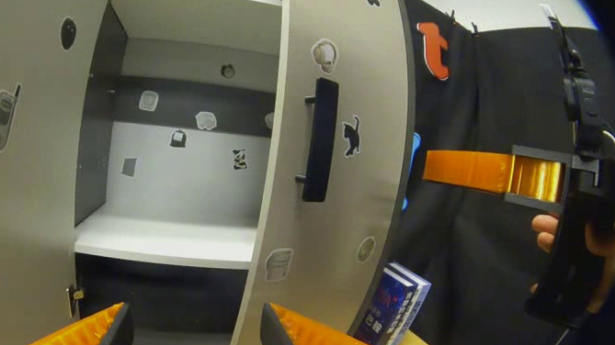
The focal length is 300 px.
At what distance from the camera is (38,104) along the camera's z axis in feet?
0.539

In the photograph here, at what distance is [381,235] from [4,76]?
445mm

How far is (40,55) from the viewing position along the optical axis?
0.151 metres

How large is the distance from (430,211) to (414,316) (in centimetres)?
48.3

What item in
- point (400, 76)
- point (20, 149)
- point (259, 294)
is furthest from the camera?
point (400, 76)

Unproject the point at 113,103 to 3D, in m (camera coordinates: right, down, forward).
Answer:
(-0.375, -0.167, 0.479)

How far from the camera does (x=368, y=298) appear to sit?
41.5 cm

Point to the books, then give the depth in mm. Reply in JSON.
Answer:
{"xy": [389, 306], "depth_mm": 474}

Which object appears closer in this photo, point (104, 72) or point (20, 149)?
point (20, 149)

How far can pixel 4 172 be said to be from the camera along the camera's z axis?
0.412ft

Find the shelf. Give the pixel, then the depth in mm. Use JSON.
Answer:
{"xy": [164, 241], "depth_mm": 372}

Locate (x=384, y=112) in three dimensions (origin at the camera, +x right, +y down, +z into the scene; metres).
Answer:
(0.098, -0.080, 0.346)

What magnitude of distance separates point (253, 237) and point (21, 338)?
393 mm

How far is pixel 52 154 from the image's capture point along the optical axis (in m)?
0.210

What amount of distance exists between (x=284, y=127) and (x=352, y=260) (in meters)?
0.215

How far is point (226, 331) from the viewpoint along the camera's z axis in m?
0.419

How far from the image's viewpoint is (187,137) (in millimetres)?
576

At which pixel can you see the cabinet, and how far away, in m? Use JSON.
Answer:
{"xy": [182, 150], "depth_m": 0.576}

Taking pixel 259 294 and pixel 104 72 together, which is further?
pixel 104 72

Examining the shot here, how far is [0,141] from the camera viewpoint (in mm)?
117
